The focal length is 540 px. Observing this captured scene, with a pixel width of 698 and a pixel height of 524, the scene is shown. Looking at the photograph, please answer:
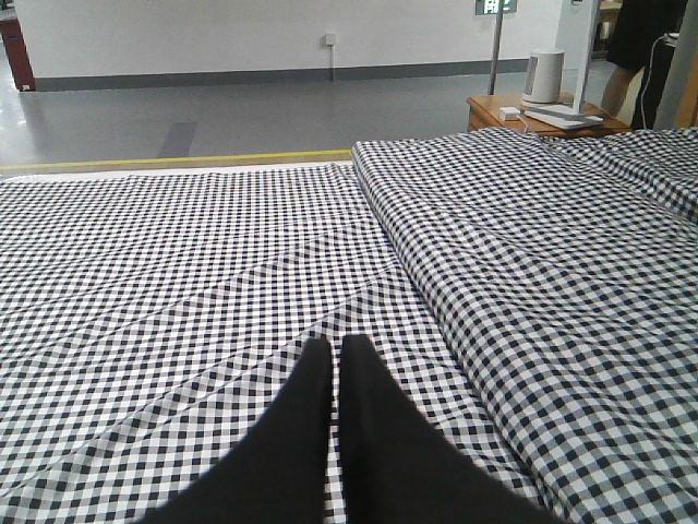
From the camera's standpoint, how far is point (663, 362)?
24.30 inches

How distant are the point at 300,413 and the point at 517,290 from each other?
0.753 m

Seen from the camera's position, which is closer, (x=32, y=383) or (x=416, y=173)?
(x=32, y=383)

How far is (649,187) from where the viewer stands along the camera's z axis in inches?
45.75

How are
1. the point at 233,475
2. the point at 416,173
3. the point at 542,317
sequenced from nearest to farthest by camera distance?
the point at 233,475, the point at 542,317, the point at 416,173

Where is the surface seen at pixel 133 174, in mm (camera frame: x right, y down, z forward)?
(-548, -178, 1460)

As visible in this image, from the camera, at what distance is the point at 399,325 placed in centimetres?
84.5

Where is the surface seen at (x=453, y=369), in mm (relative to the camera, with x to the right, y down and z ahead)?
(162, 180, 750)

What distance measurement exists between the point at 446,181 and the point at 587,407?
0.669m

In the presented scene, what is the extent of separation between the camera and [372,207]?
119.4 centimetres

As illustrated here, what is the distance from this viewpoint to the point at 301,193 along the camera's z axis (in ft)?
4.321

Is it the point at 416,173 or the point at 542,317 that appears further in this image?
the point at 416,173

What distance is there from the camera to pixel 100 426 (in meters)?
0.679

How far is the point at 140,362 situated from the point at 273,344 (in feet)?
0.628

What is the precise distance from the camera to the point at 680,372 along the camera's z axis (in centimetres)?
60.4

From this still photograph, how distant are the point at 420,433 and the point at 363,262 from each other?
935mm

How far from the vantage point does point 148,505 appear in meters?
0.582

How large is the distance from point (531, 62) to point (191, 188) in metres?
1.298

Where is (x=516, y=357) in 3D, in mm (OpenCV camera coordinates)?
(217, 142, 653)

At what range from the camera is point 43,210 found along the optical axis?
4.136ft

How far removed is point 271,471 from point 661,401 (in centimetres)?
63.5

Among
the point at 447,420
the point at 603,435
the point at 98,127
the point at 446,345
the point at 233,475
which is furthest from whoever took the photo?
the point at 98,127

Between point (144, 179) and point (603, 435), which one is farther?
point (144, 179)
